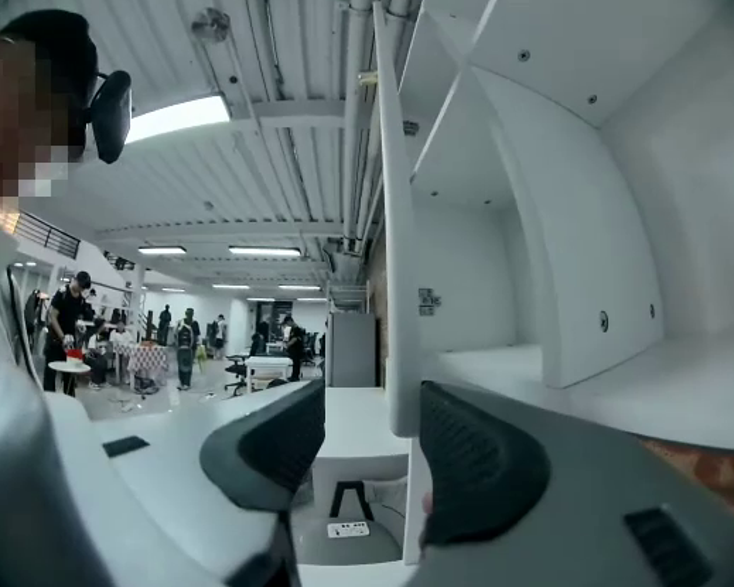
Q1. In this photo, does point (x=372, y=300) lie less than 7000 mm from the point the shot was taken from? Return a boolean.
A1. True

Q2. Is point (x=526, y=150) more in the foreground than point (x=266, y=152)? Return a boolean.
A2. True

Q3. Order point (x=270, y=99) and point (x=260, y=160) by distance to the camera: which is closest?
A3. Point (x=270, y=99)

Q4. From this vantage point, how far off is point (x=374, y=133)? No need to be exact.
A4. 1179 mm

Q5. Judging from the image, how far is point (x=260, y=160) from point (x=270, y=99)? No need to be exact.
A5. 757 mm

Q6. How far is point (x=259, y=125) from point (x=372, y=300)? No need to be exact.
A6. 2416 mm

